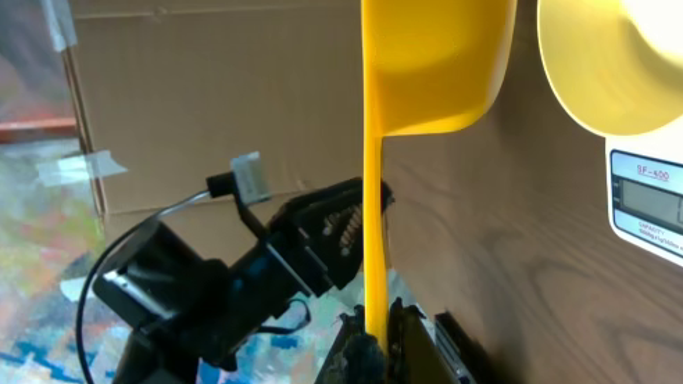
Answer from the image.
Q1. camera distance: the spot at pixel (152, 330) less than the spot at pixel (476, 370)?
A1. yes

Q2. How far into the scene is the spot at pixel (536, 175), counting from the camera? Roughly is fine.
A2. 41 cm

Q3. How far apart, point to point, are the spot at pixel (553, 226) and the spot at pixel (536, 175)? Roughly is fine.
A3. 5 cm

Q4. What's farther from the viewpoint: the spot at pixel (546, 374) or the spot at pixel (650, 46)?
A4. the spot at pixel (546, 374)

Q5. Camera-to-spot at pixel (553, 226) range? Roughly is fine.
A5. 39 cm

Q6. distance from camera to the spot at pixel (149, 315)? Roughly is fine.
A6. 36 cm

